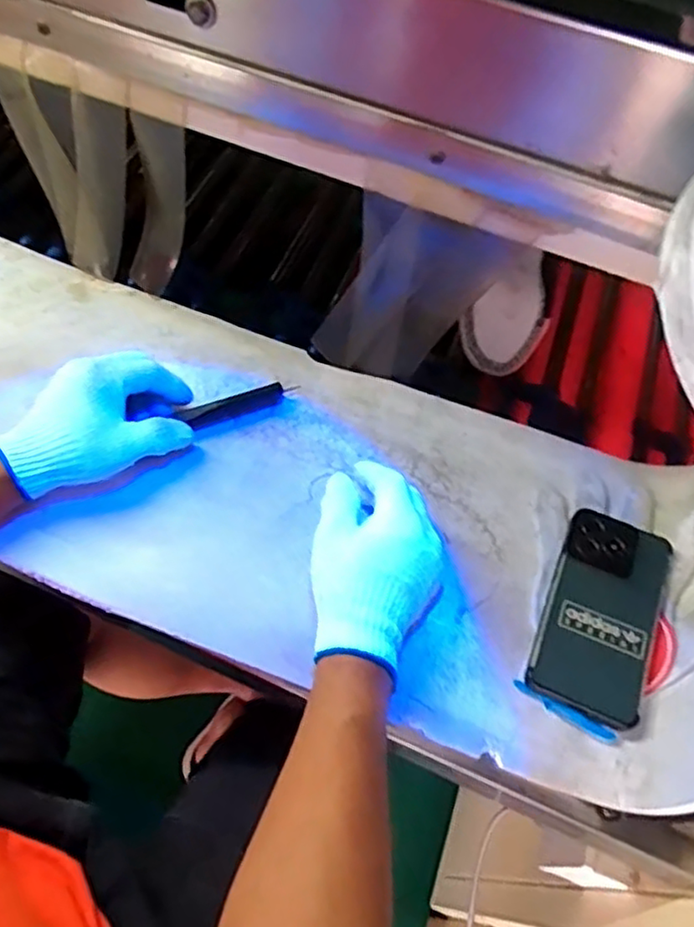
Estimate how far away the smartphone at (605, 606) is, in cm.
52.3
